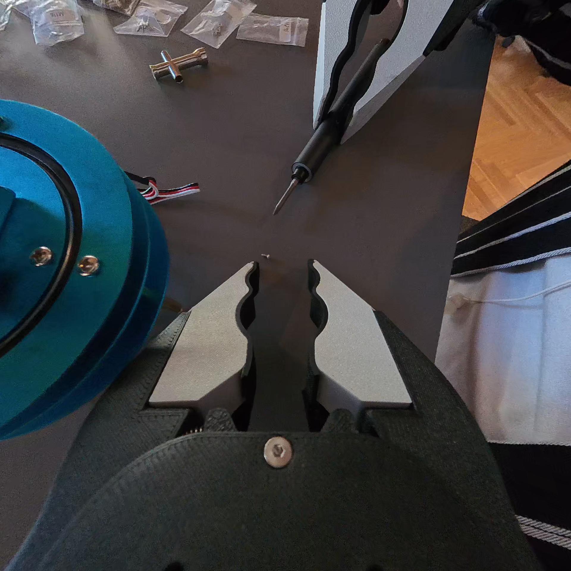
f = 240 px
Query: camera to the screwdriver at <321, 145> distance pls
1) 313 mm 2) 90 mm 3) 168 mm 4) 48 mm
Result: 3)
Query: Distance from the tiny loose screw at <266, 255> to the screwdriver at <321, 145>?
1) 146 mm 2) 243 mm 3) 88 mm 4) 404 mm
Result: 3)
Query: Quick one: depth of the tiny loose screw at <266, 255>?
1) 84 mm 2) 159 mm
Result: 2)
